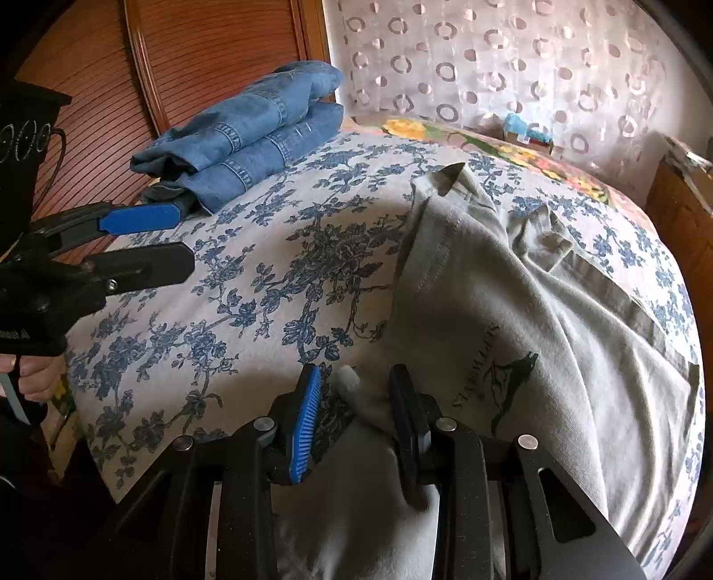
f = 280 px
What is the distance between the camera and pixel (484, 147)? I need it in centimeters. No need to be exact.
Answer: It's roughly 89 cm from the lens.
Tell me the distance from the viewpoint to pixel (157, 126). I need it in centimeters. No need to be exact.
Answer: Roughly 50 cm from the viewpoint.
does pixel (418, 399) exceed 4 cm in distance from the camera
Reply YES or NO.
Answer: YES
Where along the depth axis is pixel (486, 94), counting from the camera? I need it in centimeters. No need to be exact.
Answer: 129 cm, roughly.
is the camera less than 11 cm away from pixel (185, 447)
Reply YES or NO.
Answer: YES
